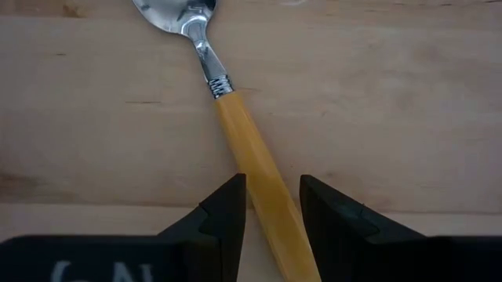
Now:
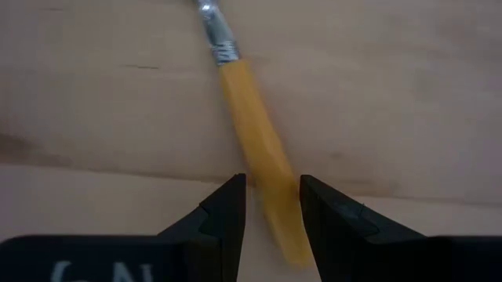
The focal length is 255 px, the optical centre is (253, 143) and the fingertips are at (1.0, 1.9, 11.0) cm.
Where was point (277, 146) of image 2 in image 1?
[271, 163]
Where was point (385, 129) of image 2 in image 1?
[374, 145]
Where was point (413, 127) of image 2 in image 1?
[401, 142]
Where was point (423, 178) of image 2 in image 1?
[417, 190]
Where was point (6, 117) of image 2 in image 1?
[8, 158]
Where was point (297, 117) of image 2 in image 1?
[290, 140]
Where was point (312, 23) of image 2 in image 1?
[297, 54]
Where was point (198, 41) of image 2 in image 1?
[193, 76]
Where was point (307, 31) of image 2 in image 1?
[293, 62]
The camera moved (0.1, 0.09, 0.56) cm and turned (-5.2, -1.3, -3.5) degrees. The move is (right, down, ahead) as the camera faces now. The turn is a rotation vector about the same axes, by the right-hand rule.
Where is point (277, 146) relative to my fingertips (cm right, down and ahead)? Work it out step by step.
In image 1: (271, 163)
Lens distortion: small
Corrected for the turn = (271, 163) rotated by (5.2, 1.3, 3.5) degrees = (276, 141)
Disparity in y = 141 - 146 = -5 px, too small to triangulate
Estimated depth ≈ 11.2 cm
Right of the camera = (x - centre x) × depth / focal length = (277 - 253) × 11.2 / 255 = 1.1 cm
Down from the camera = (y - centre y) × depth / focal length = (146 - 143) × 11.2 / 255 = 0.1 cm
Offset = (right, down, depth) - fingertips = (1.1, 0.1, 11.2) - (1.0, 1.9, 11.0) = (0.1, -1.8, 0.2) cm
Between the fingers? maybe
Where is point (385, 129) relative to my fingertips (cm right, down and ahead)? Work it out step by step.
In image 1: (374, 145)
Lens distortion: small
Corrected for the turn = (374, 145) rotated by (5.2, 1.3, 3.5) degrees = (382, 129)
Disparity in x = 382 - 385 = -3 px, too small to triangulate
Estimated depth ≈ 11.8 cm
Right of the camera = (x - centre x) × depth / focal length = (385 - 253) × 11.8 / 255 = 6.1 cm
Down from the camera = (y - centre y) × depth / focal length = (129 - 143) × 11.8 / 255 = -0.6 cm
Offset = (right, down, depth) - fingertips = (6.1, -0.6, 11.8) - (1.0, 1.9, 11.0) = (5.1, -2.5, 0.8) cm
Between the fingers? no
